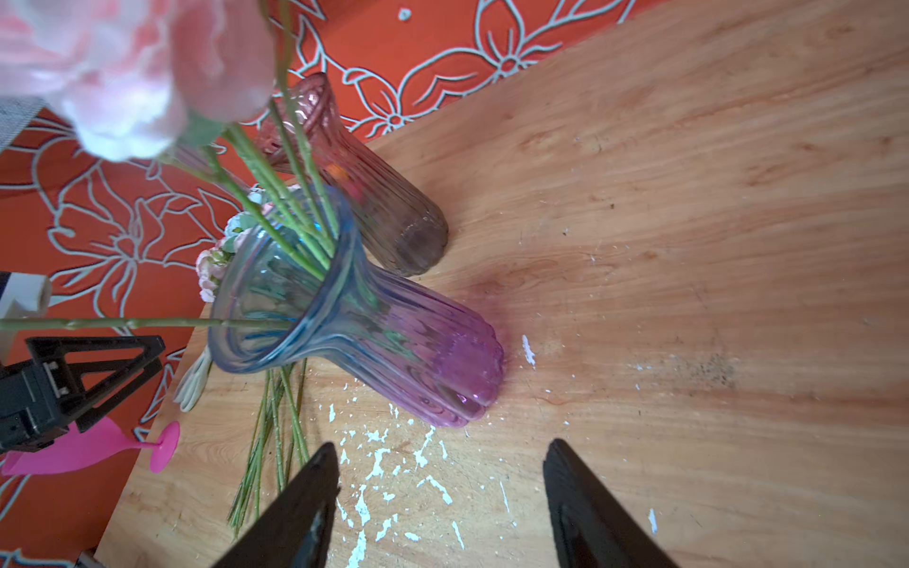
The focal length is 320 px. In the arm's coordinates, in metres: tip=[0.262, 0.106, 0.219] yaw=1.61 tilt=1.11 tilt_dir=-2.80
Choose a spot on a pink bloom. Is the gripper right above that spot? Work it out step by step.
Pink bloom: pixel (121, 64)
Spot straight below the gripper: (578, 474)
Offset right in the image ≈ -0.017 m
Offset up in the image ≈ 0.061 m
Image right, in the arm's axes = (cos(yaw), sin(yaw)) = (cos(1.61), sin(1.61)) = (-0.039, 0.999)
Image up, in the arm's axes = (-sin(yaw), cos(yaw)) = (-0.999, -0.039)
Move = offset right × image right + offset up × image up = -0.017 × (-0.039, 0.999) + 0.061 × (-0.999, -0.039) = (-0.060, -0.019) m
New position = tip + move = (0.262, 0.106) + (-0.060, -0.019) = (0.202, 0.087) m
Length of the move = √((-0.060)² + (-0.019)²) = 0.063 m
Lined up (within 0.02 m)? 0.063 ≥ 0.02, so no
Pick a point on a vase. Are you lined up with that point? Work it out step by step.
Vase: pixel (418, 346)
Spot straight below the gripper: (578, 474)
Offset right in the image ≈ -0.064 m
Offset up in the image ≈ 0.070 m
Image right, in the arm's axes = (cos(yaw), sin(yaw)) = (cos(1.61), sin(1.61)) = (-0.039, 0.999)
Image up, in the arm's axes = (-sin(yaw), cos(yaw)) = (-0.999, -0.039)
Move = offset right × image right + offset up × image up = -0.064 × (-0.039, 0.999) + 0.070 × (-0.999, -0.039) = (-0.067, -0.067) m
New position = tip + move = (0.262, 0.106) + (-0.067, -0.067) = (0.195, 0.039) m
Length of the move = √((-0.067)² + (-0.067)²) = 0.095 m
Lined up (within 0.02 m)? 0.095 ≥ 0.02, so no
